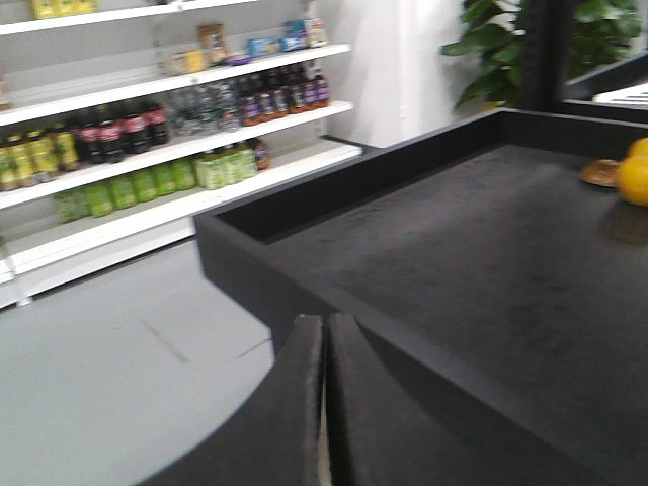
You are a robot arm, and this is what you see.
Question: Compute the depth of the surface at 132,391 in camera coordinates.
Answer: 1.54 m

Question: Which is farther from the spot the photo was taken from, the surface at 483,321 or the surface at 28,419?
Answer: the surface at 28,419

Question: How far away from the viewer does the surface at 400,379 sit?
Answer: 0.40 m

Question: How far away from the viewer does the surface at 81,144 sit?
Answer: 2.29 m

Question: At what distance from the camera does the surface at 436,453 appear?
Answer: 0.07 m

Question: The surface at 436,453 to the surface at 81,144, how far?
Answer: 2.51 m

Question: What's the depth of the surface at 70,336 in this frame?
Answer: 1.85 m

